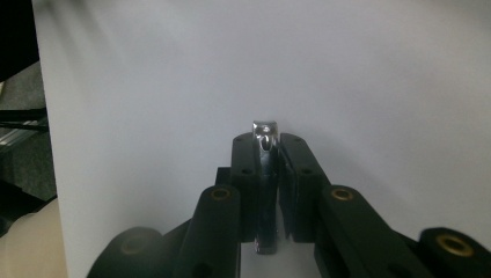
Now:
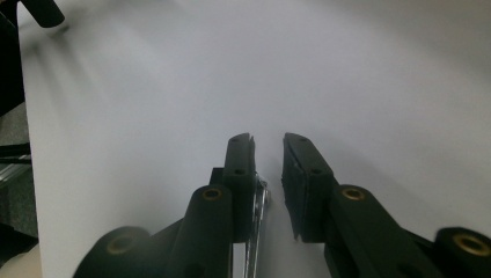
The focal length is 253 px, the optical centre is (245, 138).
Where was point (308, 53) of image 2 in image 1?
[346, 23]
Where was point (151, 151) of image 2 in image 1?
[174, 115]
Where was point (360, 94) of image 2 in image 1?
[401, 68]
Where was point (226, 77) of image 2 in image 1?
[255, 43]
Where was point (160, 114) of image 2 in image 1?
[184, 78]
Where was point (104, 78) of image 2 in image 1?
[123, 38]
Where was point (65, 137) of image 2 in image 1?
[82, 97]
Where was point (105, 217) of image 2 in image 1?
[127, 179]
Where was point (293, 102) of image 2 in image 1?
[328, 73]
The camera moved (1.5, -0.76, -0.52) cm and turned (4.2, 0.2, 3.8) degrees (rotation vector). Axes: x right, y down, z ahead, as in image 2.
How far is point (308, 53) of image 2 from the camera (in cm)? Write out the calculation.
In image 1: (346, 23)
Lens distortion: small
Without the rotation = (346, 23) rotated by (-4.2, -0.2, -3.8) degrees = (335, 39)
Parallax in x = 335 - 308 = 27 px
Pixels from centre = 335 - 245 = 90 px
Depth = (focal length * move right - pixels from centre * move ahead) / parallax = (253 * 1.5 - 90 * (-0.52)) / 27 = (379.5 - (-46.8)) / 27 = 426.3 / 27 = 15.8 cm
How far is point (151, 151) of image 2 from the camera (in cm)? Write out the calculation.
In image 1: (174, 115)
Lens distortion: small
Without the rotation = (174, 115) rotated by (-4.2, -0.2, -3.8) degrees = (173, 138)
Parallax in x = 173 - 151 = 22 px
Pixels from centre = 173 - 245 = -72 px
Depth = (focal length * move right - pixels from centre * move ahead) / parallax = (253 * 1.5 - (-72) * (-0.52)) / 22 = (379.5 - 37.44) / 22 = 342.06 / 22 = 15.5 cm
